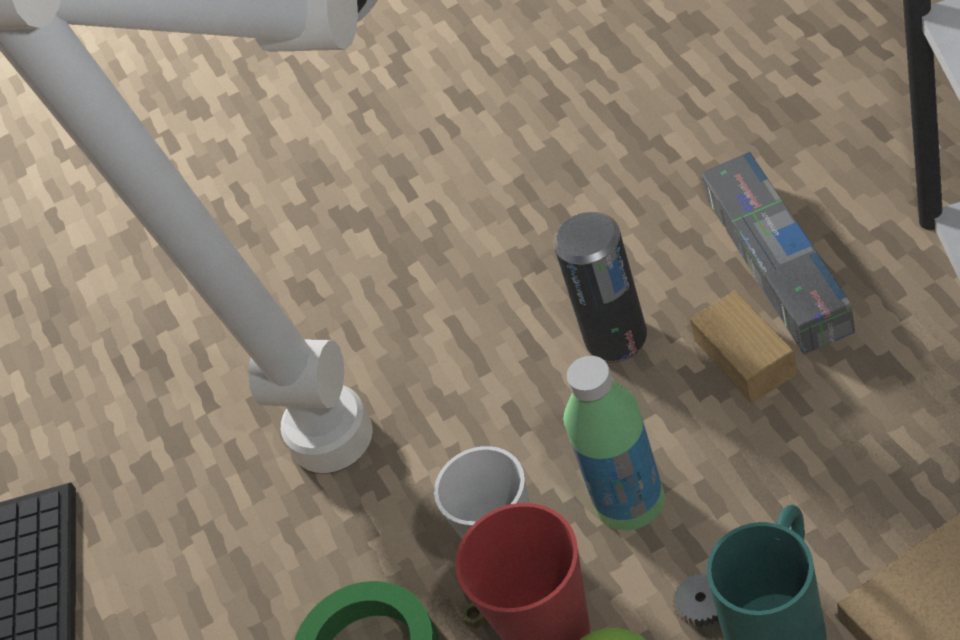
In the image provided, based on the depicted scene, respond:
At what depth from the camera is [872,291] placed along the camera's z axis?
1394 mm

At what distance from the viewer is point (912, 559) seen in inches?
47.46

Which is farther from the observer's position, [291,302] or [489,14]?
[489,14]

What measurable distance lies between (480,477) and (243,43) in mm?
688

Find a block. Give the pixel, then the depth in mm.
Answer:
[743,346], 1350 mm

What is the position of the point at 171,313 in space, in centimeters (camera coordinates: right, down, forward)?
(-28.3, -0.6, 157.3)

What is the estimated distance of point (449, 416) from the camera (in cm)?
142.0

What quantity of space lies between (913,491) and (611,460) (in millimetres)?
230

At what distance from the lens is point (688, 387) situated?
1379mm

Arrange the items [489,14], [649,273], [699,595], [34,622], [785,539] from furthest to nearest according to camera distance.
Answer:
[489,14] → [649,273] → [34,622] → [699,595] → [785,539]

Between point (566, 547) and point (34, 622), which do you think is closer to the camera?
point (566, 547)

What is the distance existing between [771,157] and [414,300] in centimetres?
33.9

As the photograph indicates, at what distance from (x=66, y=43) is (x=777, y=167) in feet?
2.330

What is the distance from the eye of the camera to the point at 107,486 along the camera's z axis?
1.463 m

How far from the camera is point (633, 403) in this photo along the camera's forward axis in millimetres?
1232

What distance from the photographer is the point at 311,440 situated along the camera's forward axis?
1395 mm

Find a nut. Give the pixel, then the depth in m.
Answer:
(475, 621), 1.283 m

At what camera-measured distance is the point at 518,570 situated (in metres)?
1.257

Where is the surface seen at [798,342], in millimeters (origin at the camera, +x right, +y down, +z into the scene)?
(255, 18, 1370)
